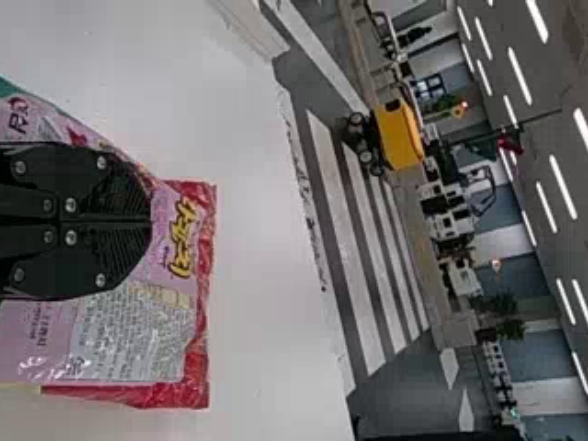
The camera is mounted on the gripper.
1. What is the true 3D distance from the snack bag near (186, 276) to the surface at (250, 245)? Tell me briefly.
Roughly 19.2 cm.
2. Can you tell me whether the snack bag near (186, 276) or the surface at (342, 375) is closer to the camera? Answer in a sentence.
The snack bag near (186, 276) is the nearer one.
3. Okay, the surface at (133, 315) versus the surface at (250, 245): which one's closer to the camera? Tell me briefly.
Closer: the surface at (133, 315)
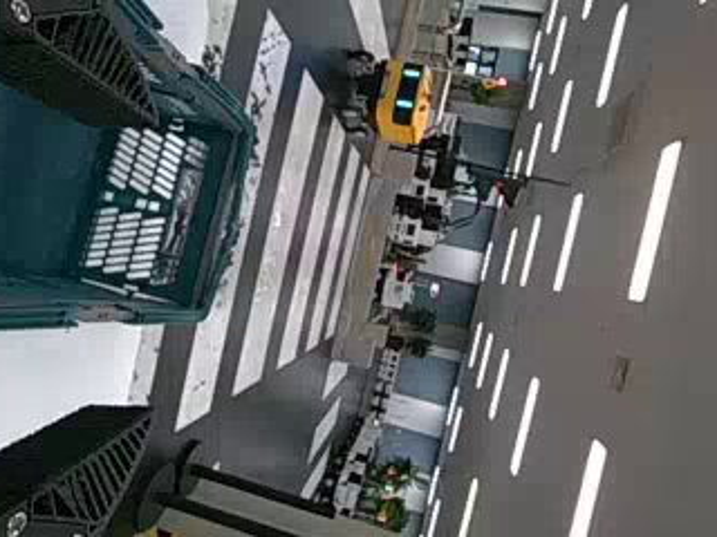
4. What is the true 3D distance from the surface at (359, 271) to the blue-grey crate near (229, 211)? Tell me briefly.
Roughly 665.3 cm.
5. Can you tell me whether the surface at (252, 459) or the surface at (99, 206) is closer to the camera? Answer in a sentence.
The surface at (99, 206) is the nearer one.
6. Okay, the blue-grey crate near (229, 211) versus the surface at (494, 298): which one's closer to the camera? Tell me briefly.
Closer: the blue-grey crate near (229, 211)
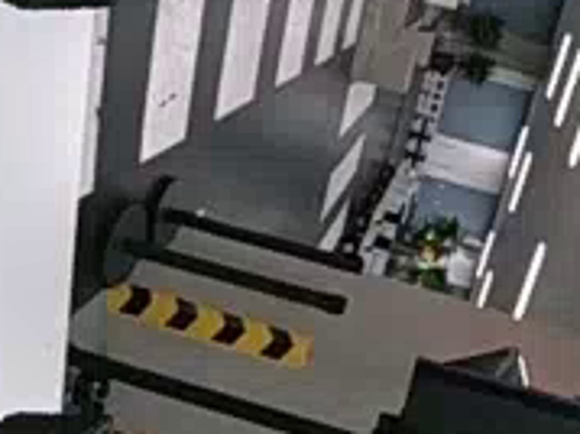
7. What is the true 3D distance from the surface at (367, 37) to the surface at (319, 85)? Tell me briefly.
Roughly 149.5 cm.
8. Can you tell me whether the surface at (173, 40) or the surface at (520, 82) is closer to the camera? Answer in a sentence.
The surface at (173, 40) is the nearer one.
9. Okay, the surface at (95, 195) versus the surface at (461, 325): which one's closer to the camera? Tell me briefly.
Closer: the surface at (95, 195)
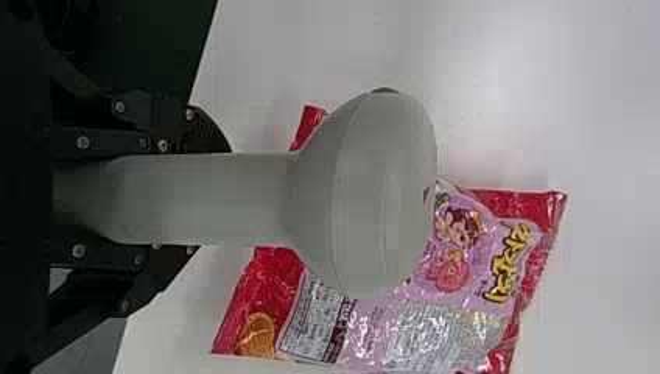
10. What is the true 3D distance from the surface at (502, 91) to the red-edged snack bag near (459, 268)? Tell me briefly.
Roughly 18.2 cm.
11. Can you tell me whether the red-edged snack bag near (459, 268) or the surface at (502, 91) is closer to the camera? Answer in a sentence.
The red-edged snack bag near (459, 268) is the nearer one.
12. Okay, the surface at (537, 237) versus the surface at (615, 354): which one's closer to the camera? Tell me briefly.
Closer: the surface at (537, 237)
